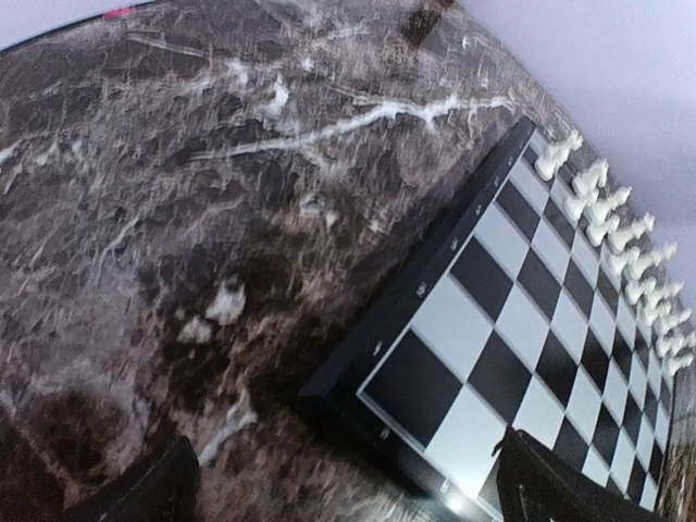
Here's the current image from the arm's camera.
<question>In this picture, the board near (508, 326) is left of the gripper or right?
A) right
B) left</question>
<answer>A)</answer>
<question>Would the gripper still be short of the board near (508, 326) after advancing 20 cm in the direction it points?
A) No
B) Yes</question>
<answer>A)</answer>
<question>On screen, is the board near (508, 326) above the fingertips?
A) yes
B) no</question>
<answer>A)</answer>
